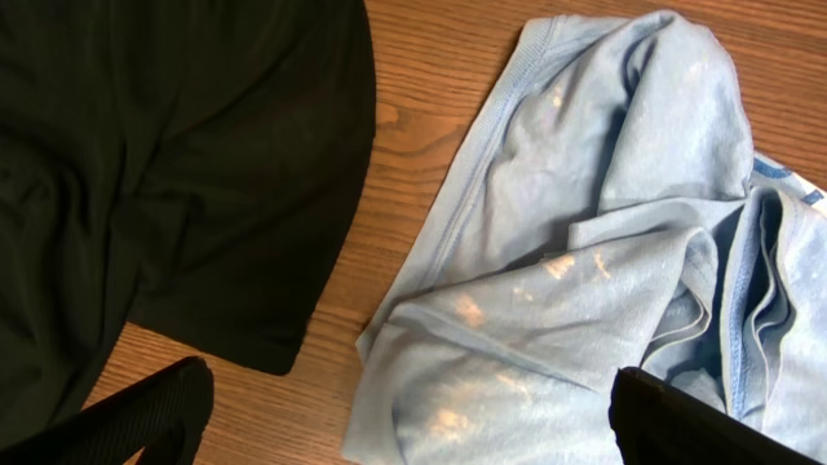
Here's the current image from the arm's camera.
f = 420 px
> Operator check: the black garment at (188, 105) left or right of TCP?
Left.
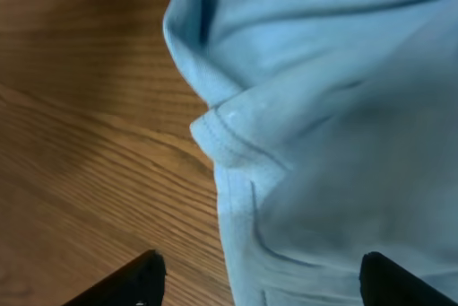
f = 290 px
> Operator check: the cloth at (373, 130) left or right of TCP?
Right.
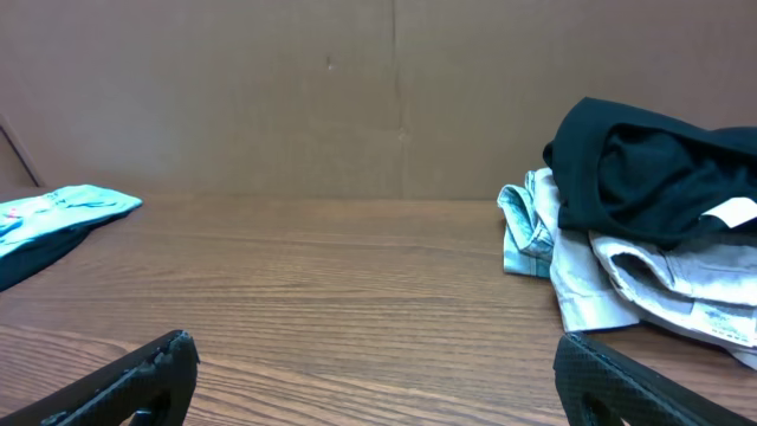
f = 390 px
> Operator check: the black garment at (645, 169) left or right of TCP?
Right.
